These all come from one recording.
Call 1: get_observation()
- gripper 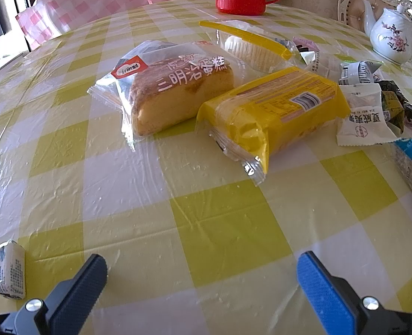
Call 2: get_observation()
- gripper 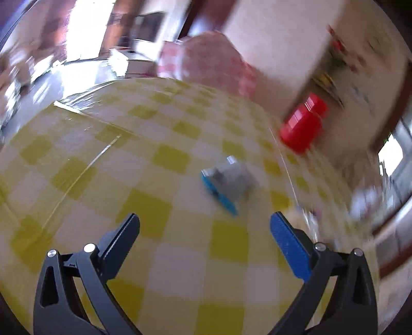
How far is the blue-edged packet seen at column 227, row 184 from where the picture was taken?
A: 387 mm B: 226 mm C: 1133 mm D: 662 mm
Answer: B: 226 mm
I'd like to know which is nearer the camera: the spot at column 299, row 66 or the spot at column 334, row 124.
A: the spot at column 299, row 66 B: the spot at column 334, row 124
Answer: A: the spot at column 299, row 66
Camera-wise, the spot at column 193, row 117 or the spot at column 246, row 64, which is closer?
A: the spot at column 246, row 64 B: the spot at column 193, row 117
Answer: B: the spot at column 193, row 117
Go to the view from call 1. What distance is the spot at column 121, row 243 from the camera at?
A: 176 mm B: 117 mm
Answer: B: 117 mm
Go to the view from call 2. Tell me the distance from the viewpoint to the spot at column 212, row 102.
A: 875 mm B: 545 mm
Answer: B: 545 mm
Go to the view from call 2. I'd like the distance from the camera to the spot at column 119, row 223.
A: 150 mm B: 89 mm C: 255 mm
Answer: A: 150 mm
